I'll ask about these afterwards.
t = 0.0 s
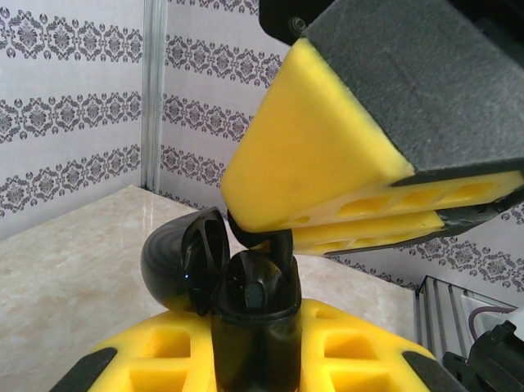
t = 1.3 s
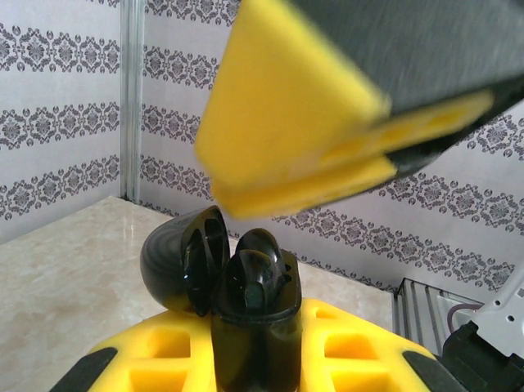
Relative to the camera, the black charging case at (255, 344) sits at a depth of 2.5 inches.
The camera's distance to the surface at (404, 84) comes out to 2.1 inches.
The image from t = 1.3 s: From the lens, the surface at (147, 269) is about 2.7 inches away.
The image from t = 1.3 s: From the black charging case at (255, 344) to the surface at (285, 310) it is 0.3 inches.
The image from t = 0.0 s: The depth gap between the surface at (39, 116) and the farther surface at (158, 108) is 9.2 inches.
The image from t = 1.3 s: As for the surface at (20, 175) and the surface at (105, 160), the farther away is the surface at (105, 160).
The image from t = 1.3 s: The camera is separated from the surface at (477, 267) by 25.5 inches.
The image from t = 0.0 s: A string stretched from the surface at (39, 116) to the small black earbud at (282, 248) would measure 26.0 inches.
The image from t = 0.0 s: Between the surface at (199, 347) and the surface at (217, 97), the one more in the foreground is the surface at (199, 347).
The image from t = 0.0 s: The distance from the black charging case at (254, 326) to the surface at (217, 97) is 29.0 inches.
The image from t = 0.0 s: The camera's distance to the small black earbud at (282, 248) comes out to 3.1 inches.
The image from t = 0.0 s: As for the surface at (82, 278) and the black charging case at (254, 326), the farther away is the surface at (82, 278).
